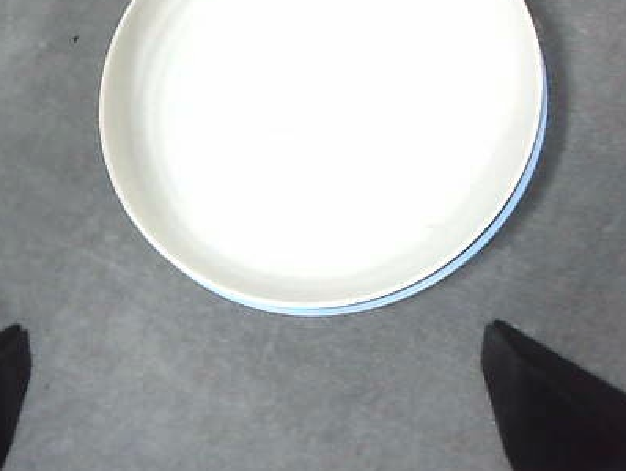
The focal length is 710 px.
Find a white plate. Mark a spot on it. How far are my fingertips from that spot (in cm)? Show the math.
Where the fingertips would meet: at (262, 346), depth: about 12.3 cm
White plate: at (323, 87), depth: about 35.8 cm
Ahead = object depth - fingertip depth = 35.8 - 12.3 = 23.5 cm
Right of the fingertips: about 3.3 cm
Down from the fingertips: about -7.4 cm
Total distance = sqrt(ahead^2 + right^2 + down^2) = sqrt(23.5^2 + 3.3^2 + (-7.4)^2) = 24.9 cm
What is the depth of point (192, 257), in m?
0.331
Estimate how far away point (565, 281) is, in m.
0.302
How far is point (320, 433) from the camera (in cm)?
30.5
